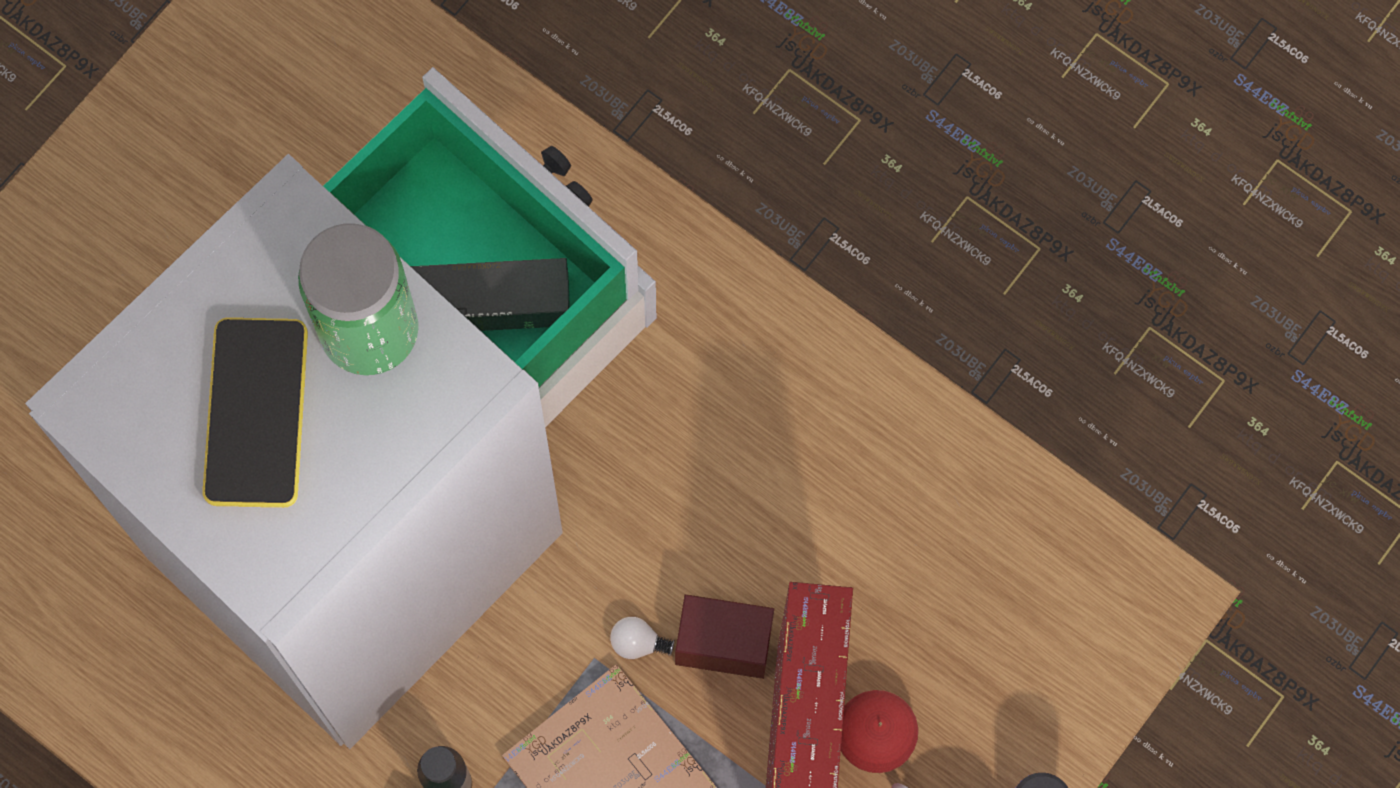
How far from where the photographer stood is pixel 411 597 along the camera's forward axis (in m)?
2.347

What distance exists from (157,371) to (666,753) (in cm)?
65.9

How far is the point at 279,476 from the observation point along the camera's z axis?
2135mm

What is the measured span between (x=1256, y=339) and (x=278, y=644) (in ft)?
5.587

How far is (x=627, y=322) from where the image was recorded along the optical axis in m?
2.372

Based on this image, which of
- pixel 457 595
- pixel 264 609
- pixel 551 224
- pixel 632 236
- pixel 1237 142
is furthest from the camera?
pixel 1237 142

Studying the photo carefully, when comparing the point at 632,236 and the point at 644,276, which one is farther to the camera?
the point at 632,236

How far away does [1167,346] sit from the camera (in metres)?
3.463

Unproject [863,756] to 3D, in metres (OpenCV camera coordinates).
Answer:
(0.147, 0.327, 2.536)

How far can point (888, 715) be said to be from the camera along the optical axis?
99.82 inches

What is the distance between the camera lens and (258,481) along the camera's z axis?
2134 millimetres

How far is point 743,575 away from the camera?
2.639m

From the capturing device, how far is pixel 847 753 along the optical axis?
8.358ft

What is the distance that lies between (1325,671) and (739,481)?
1.018m

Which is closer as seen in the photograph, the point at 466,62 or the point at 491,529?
the point at 491,529

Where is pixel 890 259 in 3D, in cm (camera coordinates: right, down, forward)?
(23.6, -16.7, 349.1)

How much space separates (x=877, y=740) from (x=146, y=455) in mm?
745
